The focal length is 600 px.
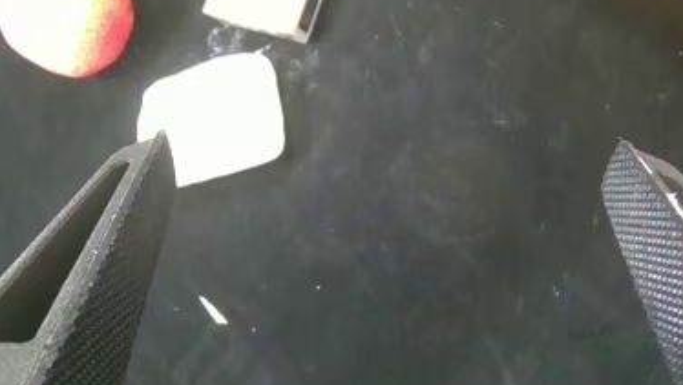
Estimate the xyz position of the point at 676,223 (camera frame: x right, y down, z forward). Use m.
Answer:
(0.058, 0.005, 0.102)

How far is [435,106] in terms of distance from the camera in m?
0.295

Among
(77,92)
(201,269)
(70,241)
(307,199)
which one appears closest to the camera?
(70,241)

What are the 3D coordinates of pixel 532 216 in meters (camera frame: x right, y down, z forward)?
(0.087, 0.011, 0.269)

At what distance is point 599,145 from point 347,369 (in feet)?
0.522

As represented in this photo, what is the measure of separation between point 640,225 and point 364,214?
0.629 ft

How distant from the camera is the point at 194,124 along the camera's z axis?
329 millimetres

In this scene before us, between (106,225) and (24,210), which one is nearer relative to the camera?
(106,225)

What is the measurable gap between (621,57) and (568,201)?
6.9cm

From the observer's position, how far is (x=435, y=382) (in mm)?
276

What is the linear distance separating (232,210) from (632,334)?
0.683 feet

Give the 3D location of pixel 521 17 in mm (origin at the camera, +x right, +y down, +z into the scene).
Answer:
(87, -84, 283)

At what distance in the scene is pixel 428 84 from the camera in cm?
29.8

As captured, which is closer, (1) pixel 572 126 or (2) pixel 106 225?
(2) pixel 106 225

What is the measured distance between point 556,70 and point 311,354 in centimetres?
18.3

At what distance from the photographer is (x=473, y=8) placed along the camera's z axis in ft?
0.962

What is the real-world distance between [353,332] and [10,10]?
0.263m

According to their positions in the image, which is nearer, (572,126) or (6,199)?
(572,126)

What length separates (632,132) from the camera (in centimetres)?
25.7

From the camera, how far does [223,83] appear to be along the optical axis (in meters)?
0.325

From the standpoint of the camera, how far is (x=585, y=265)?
257 millimetres

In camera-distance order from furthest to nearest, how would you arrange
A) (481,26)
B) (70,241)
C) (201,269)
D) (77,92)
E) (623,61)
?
(77,92)
(201,269)
(481,26)
(623,61)
(70,241)

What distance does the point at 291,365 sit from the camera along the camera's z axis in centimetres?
30.7
